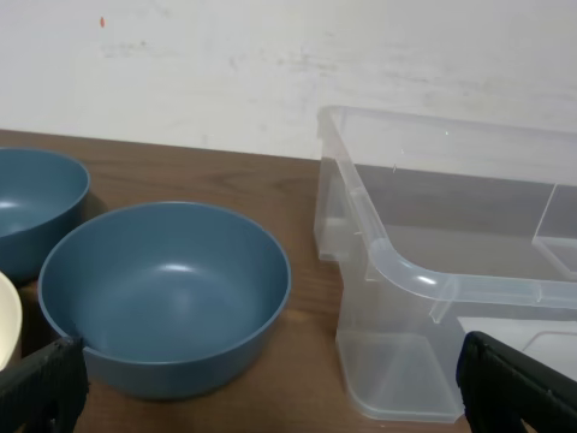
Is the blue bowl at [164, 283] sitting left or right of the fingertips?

left

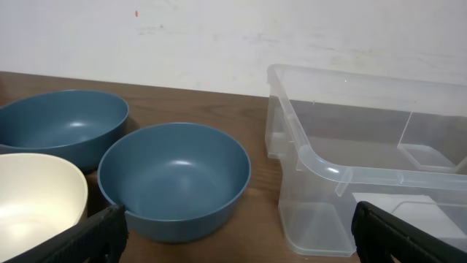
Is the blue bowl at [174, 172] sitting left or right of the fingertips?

left

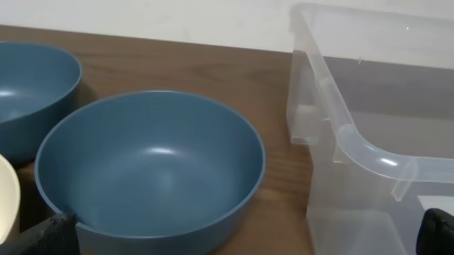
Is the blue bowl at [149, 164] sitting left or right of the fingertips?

left

